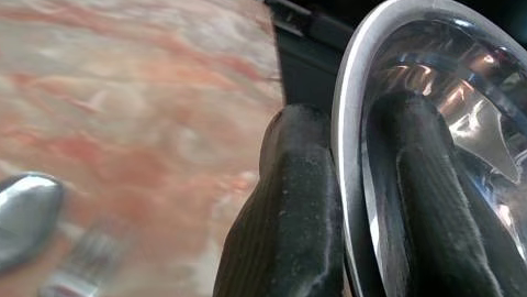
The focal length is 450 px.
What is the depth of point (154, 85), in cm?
41.6
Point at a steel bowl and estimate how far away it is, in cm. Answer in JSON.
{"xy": [493, 172], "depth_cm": 17.4}
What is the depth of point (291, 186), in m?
0.065
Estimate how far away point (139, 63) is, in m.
0.437
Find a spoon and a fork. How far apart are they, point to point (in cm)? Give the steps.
Spoon: pixel (4, 220), depth ≈ 21.4 cm
Fork: pixel (59, 292), depth ≈ 21.2 cm
Gap in the image plane ≈ 4.4 cm
Depth gap = 21.4 - 21.2 = 0.2 cm
Straight-line distance = sqrt(gap in the image plane^2 + depth gap^2) = sqrt(4.4^2 + 0.2^2) = 4.4 cm
